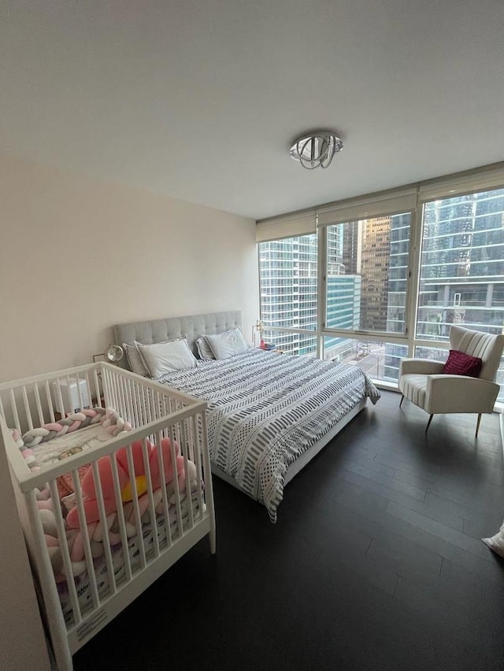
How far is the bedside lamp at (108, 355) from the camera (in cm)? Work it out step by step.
Opposite edges: (93, 355), (123, 357)
Actual span ~ 32.2 cm
Apparent span = sqrt((123 - 93)**2 + (357 - 355)**2) = 30 px
Focal length ~ 270 px
Distance from the camera = focal length * actual span / apparent span = 270 * 32.2 / 30 = 289.8 cm
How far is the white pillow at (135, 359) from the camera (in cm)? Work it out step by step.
Opposite edges: (128, 343), (142, 376)
Actual span ~ 38.0 cm
Apparent span = sqrt((142 - 128)**2 + (376 - 343)**2) = 36 px
Distance from the camera = focal length * actual span / apparent span = 270 * 38.0 / 36 = 285.0 cm
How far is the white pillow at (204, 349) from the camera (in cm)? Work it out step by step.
Opposite edges: (199, 337), (209, 360)
Actual span ~ 34.2 cm
Apparent span = sqrt((209 - 199)**2 + (360 - 337)**2) = 25 px
Distance from the camera = focal length * actual span / apparent span = 270 * 34.2 / 25 = 369.4 cm
